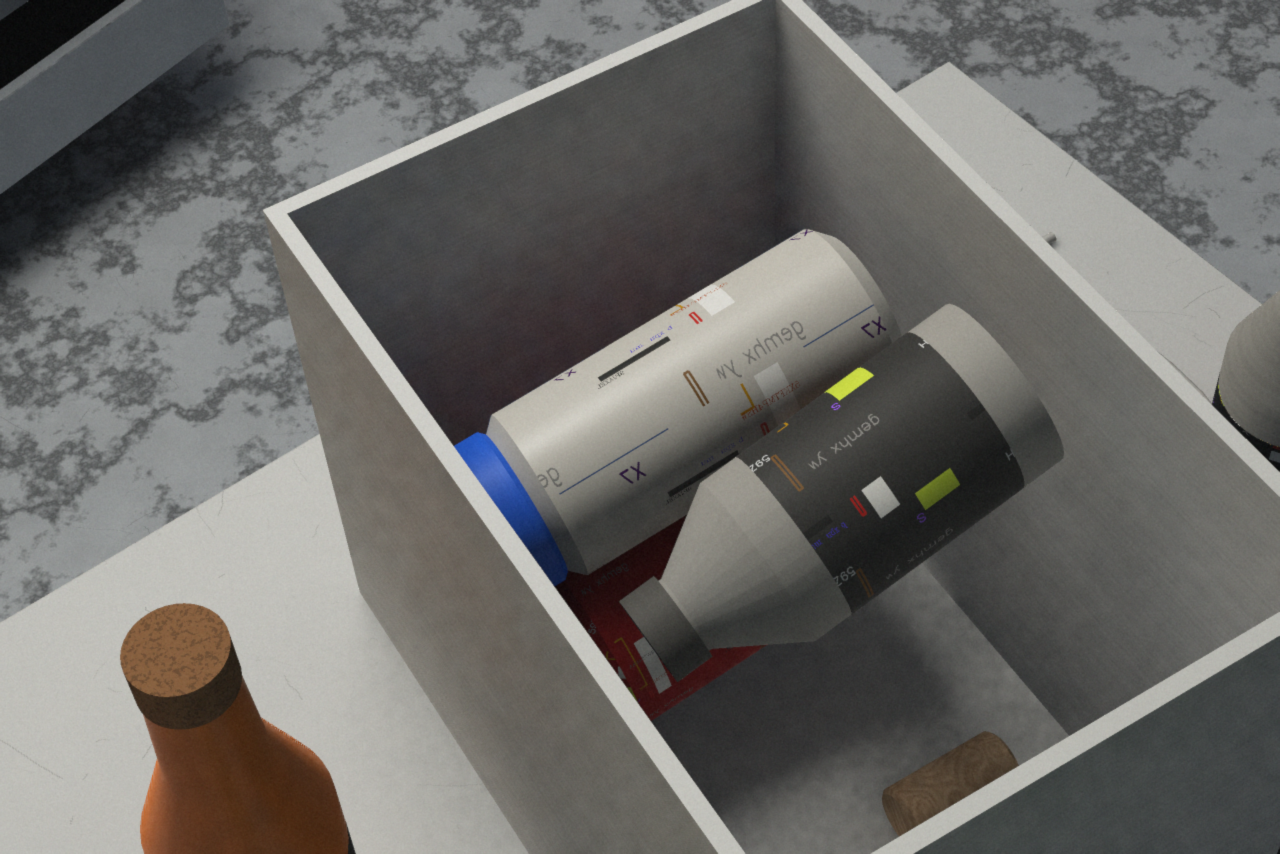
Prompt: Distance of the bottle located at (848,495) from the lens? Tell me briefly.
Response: From the viewpoint of this photo, the bottle located at (848,495) is 0.653 m away.

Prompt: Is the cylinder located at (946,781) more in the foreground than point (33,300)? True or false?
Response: True

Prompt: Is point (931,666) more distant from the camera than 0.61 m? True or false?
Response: True

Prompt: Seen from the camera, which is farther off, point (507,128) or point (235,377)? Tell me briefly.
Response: Given point (507,128) and point (235,377), the farther one from the lens is point (235,377).

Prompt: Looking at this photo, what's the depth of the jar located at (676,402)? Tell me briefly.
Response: The range from the camera to the jar located at (676,402) is 0.720 m.

